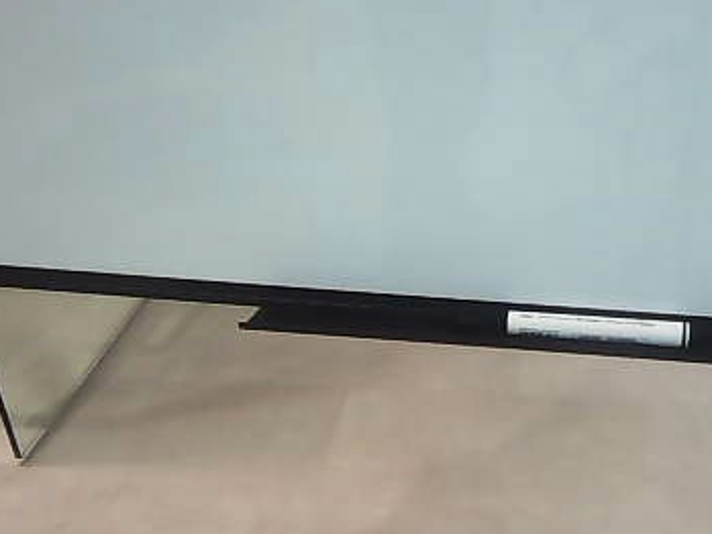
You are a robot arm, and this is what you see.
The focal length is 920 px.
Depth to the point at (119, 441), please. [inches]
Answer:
Approximately 63.8 inches.
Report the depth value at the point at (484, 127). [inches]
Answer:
20.5 inches, roughly.
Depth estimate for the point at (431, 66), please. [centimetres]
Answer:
Roughly 51.3 centimetres.
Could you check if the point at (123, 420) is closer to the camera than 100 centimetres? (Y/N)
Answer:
N
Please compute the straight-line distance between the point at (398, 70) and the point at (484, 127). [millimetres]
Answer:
approx 56 millimetres
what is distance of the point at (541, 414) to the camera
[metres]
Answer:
Looks like 1.587 metres.
